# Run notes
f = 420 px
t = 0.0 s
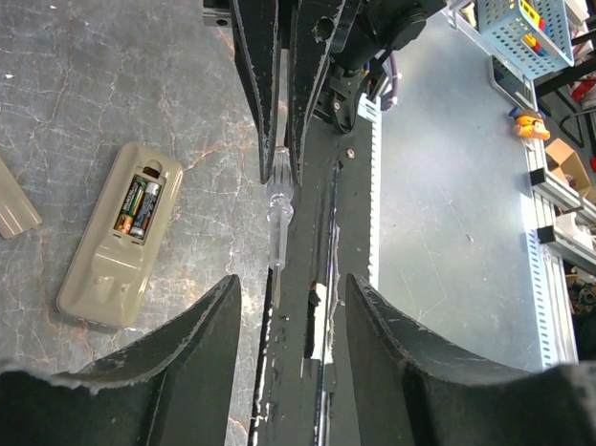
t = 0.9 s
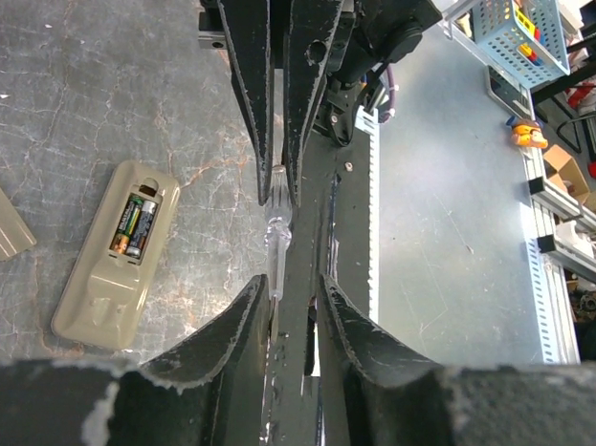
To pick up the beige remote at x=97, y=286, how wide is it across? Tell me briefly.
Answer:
The beige remote at x=97, y=286: about 49 mm.
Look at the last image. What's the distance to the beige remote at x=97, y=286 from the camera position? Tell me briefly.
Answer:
About 259 mm.
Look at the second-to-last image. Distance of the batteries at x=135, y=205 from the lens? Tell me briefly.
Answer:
It's about 290 mm away.
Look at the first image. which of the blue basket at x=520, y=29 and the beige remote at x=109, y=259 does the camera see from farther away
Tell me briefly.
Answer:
The blue basket sits farther back.
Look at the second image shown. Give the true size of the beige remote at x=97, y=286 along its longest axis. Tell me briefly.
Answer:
I'd put the beige remote at x=97, y=286 at 129 mm.
